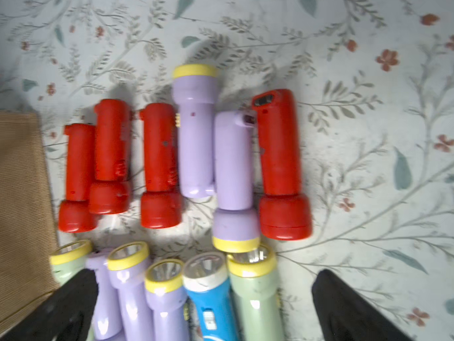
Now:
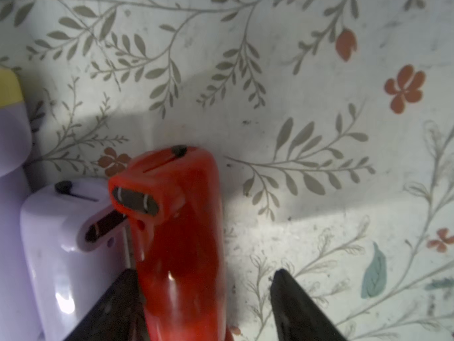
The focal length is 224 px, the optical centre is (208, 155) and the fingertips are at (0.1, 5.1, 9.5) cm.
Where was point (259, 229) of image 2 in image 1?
[319, 141]
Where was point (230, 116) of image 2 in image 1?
[299, 83]
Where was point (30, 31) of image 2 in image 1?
[219, 60]
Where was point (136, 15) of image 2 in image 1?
[259, 49]
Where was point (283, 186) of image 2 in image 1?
[330, 115]
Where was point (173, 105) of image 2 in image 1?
[273, 81]
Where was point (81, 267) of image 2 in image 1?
[242, 131]
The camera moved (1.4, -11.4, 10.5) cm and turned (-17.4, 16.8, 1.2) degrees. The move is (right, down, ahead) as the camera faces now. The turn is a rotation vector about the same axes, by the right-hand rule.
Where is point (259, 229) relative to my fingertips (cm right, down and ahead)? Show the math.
Same point in image 1: (319, 141)
Lens distortion: small
With the camera's turn undone = (319, 141) rotated by (17.4, -16.8, -1.2) degrees = (249, 72)
Shift in y = 72 - 229 = -157 px
Pixels from centre = 72 - 155 = -83 px
Depth = (focal length * move down - pixels from centre * move ahead) / shift = (224 * (-11.4) - (-83) * 10.5) / (-157) = (-2553.6 - (-871.5)) / (-157) = -1682.1 / (-157) = 10.7 cm
Right of the camera: about 2.4 cm
Down from the camera: about 3.3 cm
Offset = (right, down, depth) - fingertips = (2.4, 3.3, 10.7) - (0.1, 5.1, 9.5) = (2.3, -1.8, 1.2) cm
Between the fingers? no
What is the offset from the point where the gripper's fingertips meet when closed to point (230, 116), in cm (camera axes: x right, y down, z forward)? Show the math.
Same point in image 1: (299, 83)
Lens distortion: small, but non-square pixels can throw off triangulation
Depth: about 9.6 cm
Right of the camera: about 0.9 cm
Down from the camera: about -1.5 cm
Offset = (right, down, depth) - fingertips = (0.9, -1.5, 9.6) - (0.1, 5.1, 9.5) = (0.8, -6.6, 0.1) cm
Between the fingers? no
